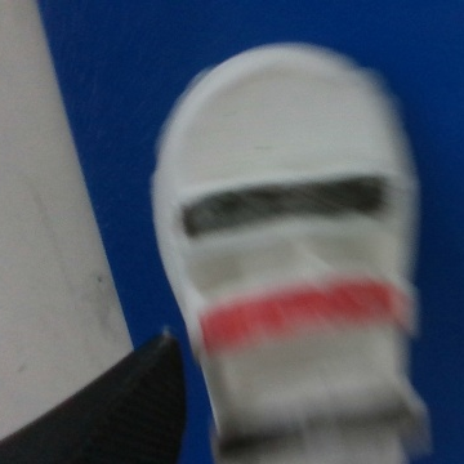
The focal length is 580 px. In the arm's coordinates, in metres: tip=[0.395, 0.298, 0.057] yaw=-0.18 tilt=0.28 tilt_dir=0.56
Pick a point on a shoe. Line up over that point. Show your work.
Shoe: at (288, 245)
Where the gripper would land: (335, 362)
Error right in the image ~ -0.010 m
Error up in the image ~ 0.027 m
Image right, in the arm's axes = (cos(yaw), sin(yaw)) = (cos(-0.18), sin(-0.18)) = (0.984, -0.179)
Image up, in the arm's axes = (-sin(yaw), cos(yaw)) = (0.179, 0.984)
Move = error right * image right + error up * image up = -0.010 * (0.984, -0.179) + 0.027 * (0.179, 0.984) = (-0.005, 0.028) m
New position = tip + move = (0.395, 0.298) + (-0.005, 0.028) = (0.390, 0.326) m
Distance to move = sqrt((-0.005)**2 + 0.028**2) = 0.028 m
Lined up before the move (within 0.02 m)? 0.028 >= 0.02, so no
